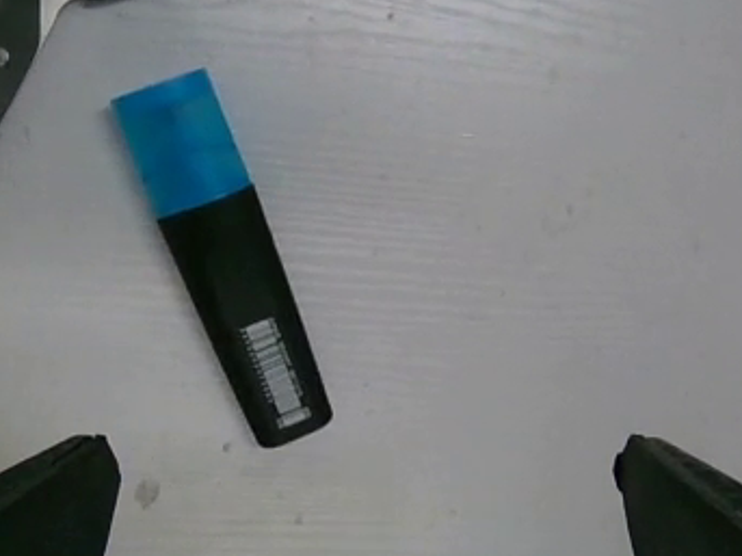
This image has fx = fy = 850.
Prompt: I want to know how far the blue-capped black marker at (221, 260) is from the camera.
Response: 22.4 centimetres

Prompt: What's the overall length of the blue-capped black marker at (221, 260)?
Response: 10.2 centimetres

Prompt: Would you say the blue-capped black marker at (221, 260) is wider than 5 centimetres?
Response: No

